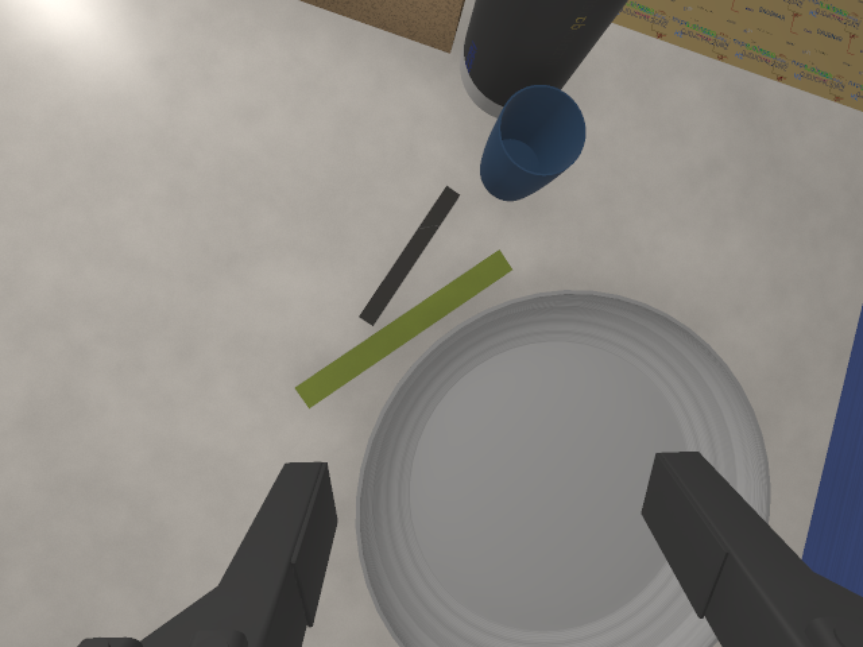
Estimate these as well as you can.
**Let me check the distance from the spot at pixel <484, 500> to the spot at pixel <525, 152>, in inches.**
Approximately 9.2 inches.

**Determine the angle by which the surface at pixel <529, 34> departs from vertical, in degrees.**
Approximately 0 deg.

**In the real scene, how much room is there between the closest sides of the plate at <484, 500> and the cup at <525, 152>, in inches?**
Approximately 2.4 inches.

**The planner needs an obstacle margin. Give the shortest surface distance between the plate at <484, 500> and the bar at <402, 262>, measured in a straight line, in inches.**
Approximately 1.4 inches.

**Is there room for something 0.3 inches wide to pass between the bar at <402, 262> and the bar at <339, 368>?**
No.

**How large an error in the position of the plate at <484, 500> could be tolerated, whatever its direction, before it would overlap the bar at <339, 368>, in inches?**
Approximately 0.6 inches.

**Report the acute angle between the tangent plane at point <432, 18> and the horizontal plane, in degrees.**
Approximately 90 deg.

